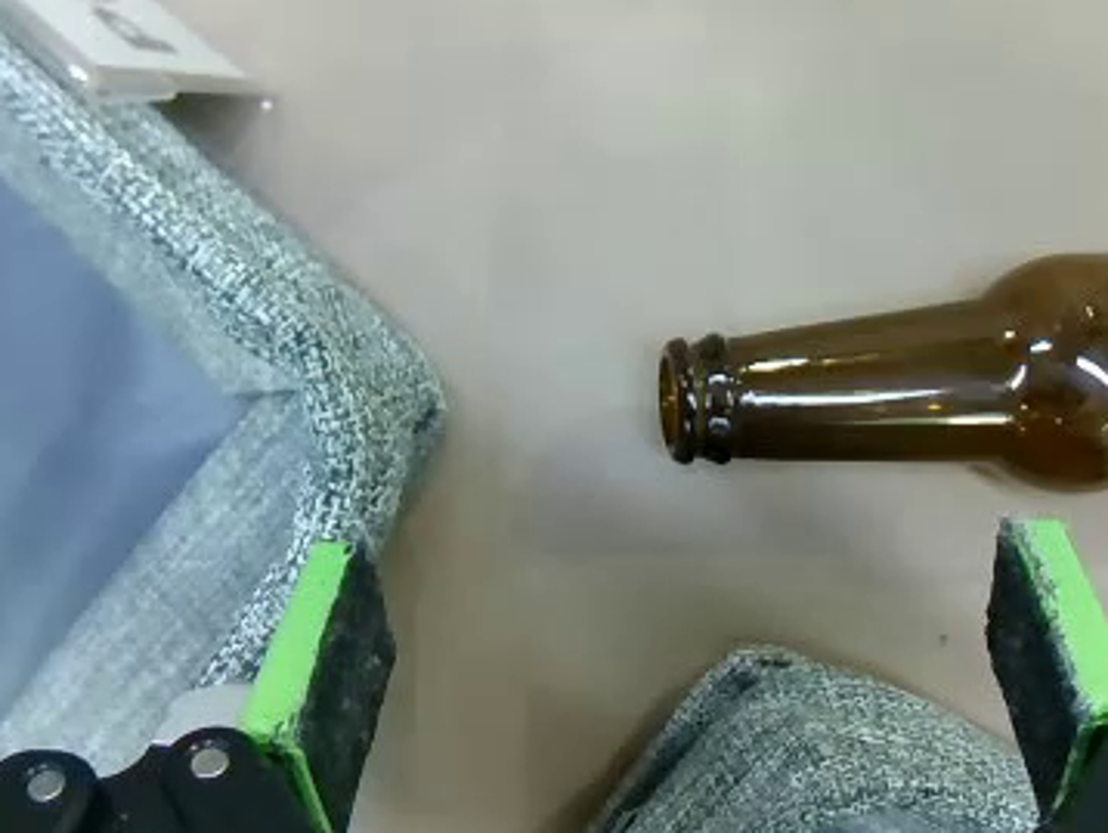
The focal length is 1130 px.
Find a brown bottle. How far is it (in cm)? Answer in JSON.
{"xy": [1106, 370], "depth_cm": 22.6}
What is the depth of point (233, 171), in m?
0.25
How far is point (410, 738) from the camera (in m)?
0.24
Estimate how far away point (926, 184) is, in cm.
27.5
